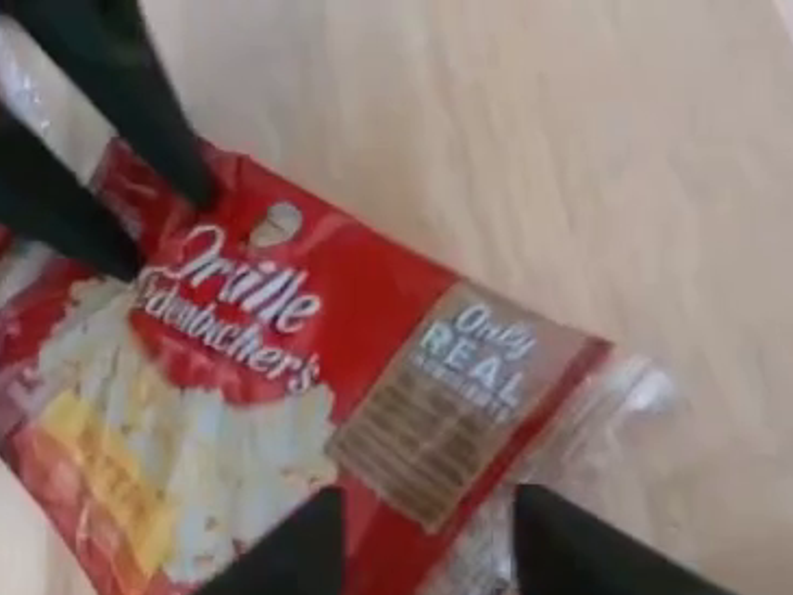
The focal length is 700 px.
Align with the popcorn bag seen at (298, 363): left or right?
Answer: left
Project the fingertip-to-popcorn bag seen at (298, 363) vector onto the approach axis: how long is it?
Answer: roughly 4.2 cm
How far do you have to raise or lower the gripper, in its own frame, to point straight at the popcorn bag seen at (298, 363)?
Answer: up 1.0 cm
